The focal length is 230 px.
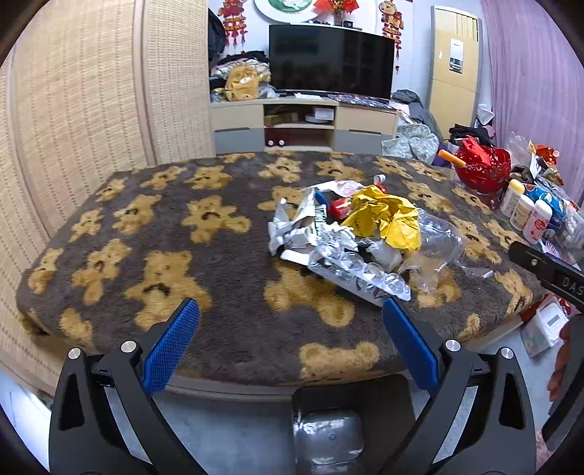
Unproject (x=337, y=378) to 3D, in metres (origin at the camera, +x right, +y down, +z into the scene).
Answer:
(0.045, 0.143, 0.188)

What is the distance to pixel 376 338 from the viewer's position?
0.197 meters

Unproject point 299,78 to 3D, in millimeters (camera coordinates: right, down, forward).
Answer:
(57, -1296, 1528)

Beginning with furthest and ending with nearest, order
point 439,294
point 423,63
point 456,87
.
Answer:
point 423,63
point 456,87
point 439,294

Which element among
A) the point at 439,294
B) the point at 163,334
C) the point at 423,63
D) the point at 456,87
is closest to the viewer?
the point at 163,334

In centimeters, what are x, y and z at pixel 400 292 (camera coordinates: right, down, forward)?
(10.8, 5.7, 20.2)

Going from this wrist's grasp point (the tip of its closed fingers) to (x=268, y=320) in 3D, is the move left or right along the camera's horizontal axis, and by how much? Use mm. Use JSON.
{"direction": "left", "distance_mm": 24}

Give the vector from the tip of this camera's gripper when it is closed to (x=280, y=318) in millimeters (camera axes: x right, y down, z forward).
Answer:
(-12, 49, 86)

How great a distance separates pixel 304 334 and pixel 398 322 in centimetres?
13.0

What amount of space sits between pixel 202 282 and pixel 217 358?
0.319 ft

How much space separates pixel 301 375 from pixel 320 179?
377 millimetres

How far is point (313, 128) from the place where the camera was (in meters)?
1.600

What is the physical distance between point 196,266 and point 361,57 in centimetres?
206.3

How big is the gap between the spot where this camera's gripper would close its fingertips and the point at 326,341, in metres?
0.100

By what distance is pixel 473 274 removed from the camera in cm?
25.1

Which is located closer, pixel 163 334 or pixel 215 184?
pixel 163 334

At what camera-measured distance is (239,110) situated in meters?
1.370

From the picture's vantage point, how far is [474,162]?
0.488 meters

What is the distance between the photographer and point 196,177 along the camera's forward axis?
0.477 meters

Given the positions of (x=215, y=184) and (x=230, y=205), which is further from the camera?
(x=215, y=184)

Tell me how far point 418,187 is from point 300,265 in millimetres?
368

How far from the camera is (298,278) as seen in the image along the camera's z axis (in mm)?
257

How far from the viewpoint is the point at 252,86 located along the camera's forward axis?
1.332 meters

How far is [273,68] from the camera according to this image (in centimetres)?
146.5

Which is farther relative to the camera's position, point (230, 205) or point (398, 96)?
point (398, 96)

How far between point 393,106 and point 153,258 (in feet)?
6.599

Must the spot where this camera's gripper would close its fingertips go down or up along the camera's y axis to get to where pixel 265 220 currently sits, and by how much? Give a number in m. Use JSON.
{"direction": "up", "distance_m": 0.058}
